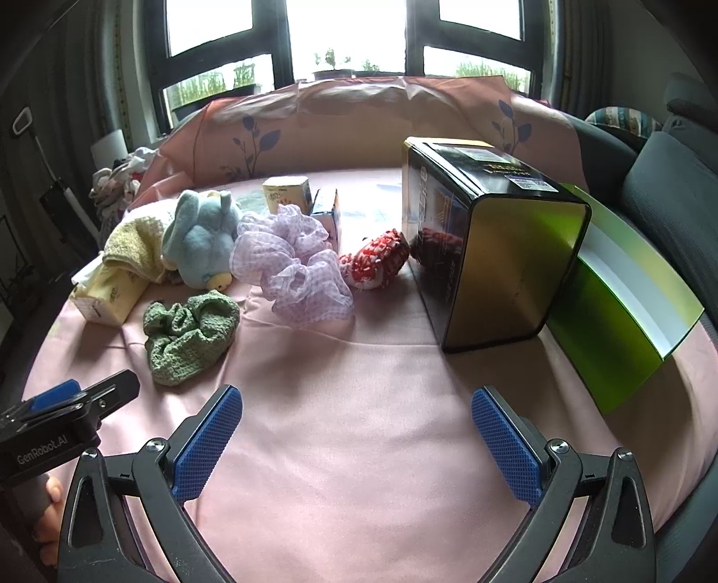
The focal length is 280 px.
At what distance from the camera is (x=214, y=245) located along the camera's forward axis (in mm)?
239

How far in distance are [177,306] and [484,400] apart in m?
0.238

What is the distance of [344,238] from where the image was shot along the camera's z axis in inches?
12.27

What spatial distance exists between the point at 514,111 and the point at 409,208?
50.8cm

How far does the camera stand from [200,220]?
0.236 meters

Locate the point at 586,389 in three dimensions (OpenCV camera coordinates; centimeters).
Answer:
(17.9, 6.5, 15.3)

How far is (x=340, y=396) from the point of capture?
0.175 m

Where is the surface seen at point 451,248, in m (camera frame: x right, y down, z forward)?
(0.053, -0.033, 0.147)

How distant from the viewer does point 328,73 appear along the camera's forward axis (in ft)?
2.941

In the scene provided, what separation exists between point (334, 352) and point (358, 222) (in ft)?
0.646

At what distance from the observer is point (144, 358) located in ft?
0.609

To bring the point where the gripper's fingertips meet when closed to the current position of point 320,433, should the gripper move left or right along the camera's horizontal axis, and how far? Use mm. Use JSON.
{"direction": "left", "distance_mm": 24}

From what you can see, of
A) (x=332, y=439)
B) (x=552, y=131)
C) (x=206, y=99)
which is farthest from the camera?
(x=206, y=99)

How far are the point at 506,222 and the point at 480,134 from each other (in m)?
0.535

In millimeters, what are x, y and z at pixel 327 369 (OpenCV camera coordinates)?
(-21, 45, 190)

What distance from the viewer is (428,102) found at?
473 millimetres

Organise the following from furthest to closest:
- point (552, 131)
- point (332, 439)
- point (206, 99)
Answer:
1. point (206, 99)
2. point (552, 131)
3. point (332, 439)

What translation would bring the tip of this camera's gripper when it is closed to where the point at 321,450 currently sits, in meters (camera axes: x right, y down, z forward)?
(-0.022, 0.050, 0.019)

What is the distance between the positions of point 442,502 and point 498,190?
0.543 feet

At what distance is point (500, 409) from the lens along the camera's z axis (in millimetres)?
85

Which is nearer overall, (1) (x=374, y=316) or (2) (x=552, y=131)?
(1) (x=374, y=316)

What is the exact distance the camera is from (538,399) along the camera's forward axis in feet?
0.514

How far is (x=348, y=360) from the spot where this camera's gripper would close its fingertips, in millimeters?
66

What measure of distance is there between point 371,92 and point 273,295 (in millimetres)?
539

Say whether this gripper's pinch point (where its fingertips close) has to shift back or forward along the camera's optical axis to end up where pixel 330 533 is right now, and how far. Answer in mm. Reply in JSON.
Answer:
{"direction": "back", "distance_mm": 20}

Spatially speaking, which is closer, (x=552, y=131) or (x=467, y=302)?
(x=467, y=302)
